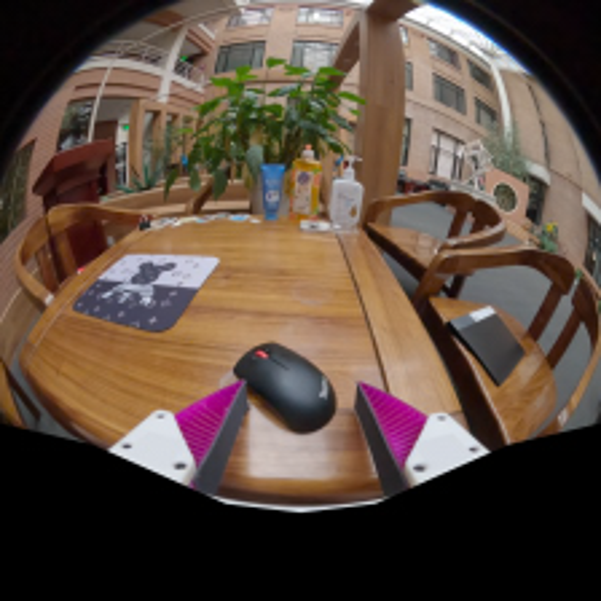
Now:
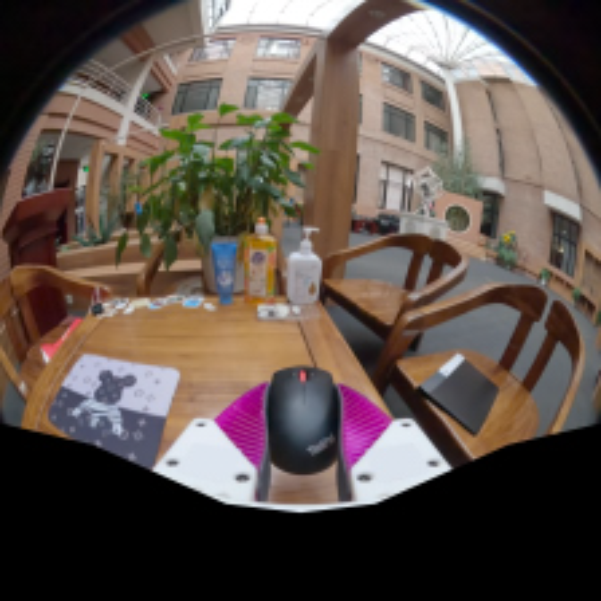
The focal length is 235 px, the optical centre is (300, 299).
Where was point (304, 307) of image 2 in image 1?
[344, 225]
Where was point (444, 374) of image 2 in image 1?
[473, 318]
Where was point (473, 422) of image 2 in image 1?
[497, 373]
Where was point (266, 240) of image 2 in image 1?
[312, 163]
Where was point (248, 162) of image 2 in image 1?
[296, 106]
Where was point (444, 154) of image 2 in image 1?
[494, 131]
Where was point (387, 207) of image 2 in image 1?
[438, 174]
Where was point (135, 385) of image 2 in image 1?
[174, 268]
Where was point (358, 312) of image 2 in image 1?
[398, 254]
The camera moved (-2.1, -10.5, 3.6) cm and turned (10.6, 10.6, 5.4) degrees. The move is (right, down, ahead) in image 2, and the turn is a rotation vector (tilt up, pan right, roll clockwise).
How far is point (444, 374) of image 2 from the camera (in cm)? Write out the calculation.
Match in image 1: (473, 318)
Lens distortion: too large to triangulate
Depth by eye: about 59.6 cm
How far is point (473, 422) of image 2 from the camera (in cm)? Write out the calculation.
Match in image 1: (497, 373)
Lens distortion: too large to triangulate
Depth by eye: about 41.2 cm
